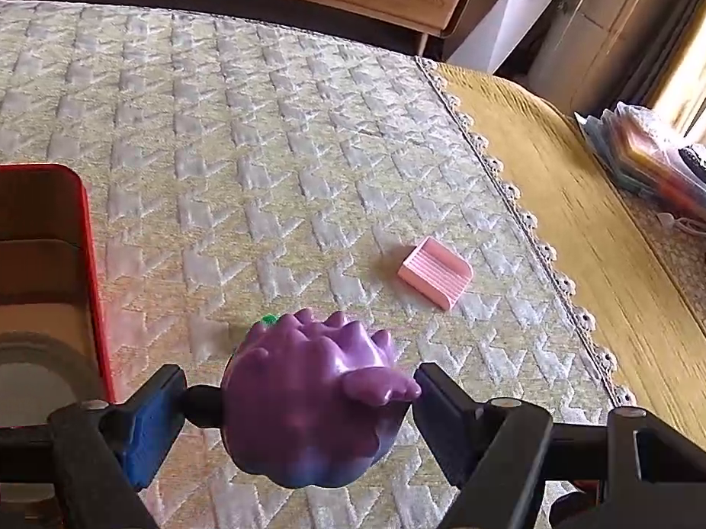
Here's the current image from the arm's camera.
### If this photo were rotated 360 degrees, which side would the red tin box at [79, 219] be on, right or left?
Left

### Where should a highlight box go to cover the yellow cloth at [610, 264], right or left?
Right

